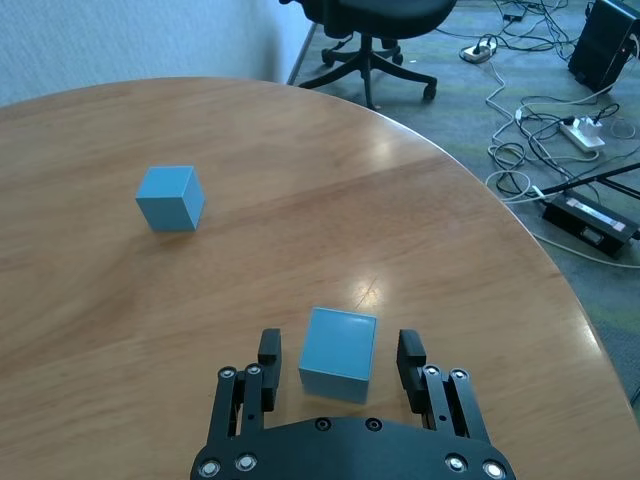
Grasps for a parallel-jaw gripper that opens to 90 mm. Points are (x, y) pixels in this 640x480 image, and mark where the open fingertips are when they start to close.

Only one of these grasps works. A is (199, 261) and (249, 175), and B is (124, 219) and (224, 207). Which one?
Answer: B

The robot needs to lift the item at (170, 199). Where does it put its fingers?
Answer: [[149, 253], [201, 169]]

